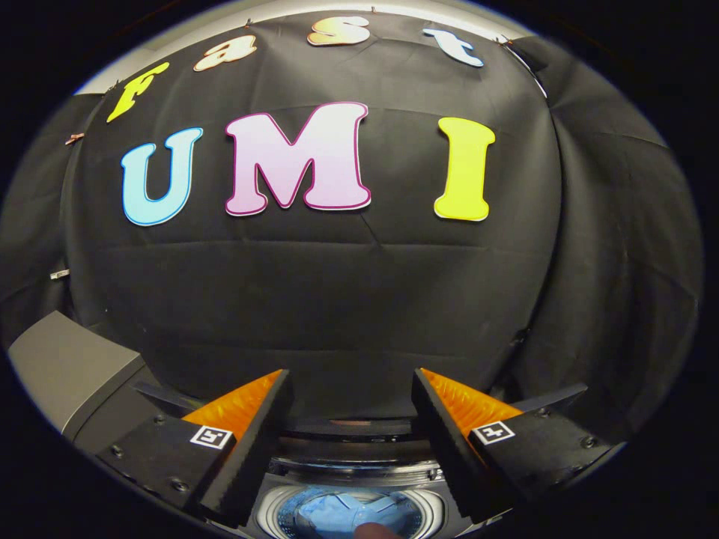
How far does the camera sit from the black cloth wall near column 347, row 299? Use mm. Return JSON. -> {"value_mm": 584}
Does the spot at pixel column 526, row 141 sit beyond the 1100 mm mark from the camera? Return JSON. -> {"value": false}
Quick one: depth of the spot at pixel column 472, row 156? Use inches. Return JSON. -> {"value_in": 19.1}
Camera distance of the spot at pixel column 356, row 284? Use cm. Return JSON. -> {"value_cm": 57.4}
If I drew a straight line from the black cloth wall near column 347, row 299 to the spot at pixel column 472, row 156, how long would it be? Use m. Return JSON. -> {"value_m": 0.506}
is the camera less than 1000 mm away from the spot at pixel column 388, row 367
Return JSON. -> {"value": true}
